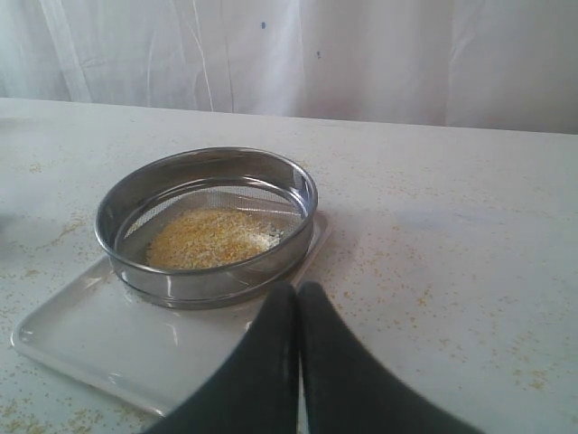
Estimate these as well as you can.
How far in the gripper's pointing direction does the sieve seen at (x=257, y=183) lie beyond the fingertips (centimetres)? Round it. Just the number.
38

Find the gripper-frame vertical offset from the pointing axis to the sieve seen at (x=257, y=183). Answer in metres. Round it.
0.09 down

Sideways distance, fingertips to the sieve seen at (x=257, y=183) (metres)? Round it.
0.03 to the left

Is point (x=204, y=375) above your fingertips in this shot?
no

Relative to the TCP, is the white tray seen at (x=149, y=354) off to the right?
no

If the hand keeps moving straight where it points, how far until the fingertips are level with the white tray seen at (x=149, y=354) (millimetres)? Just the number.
175

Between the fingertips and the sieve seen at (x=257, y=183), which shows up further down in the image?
the fingertips

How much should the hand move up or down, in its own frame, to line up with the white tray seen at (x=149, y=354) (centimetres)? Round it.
15 down

